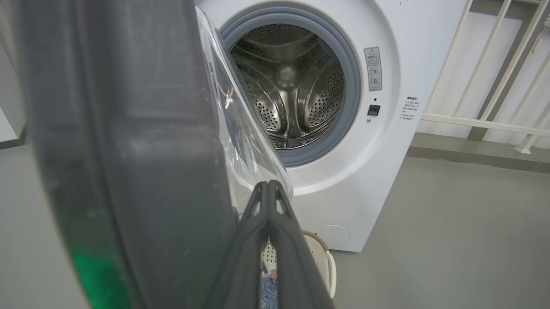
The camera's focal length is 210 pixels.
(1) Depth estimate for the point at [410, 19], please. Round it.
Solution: 0.34 m
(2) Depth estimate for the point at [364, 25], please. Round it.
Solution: 0.36 m
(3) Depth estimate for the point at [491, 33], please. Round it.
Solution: 1.04 m
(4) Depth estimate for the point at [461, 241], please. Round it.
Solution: 0.72 m
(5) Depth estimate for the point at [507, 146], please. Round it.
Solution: 1.33 m
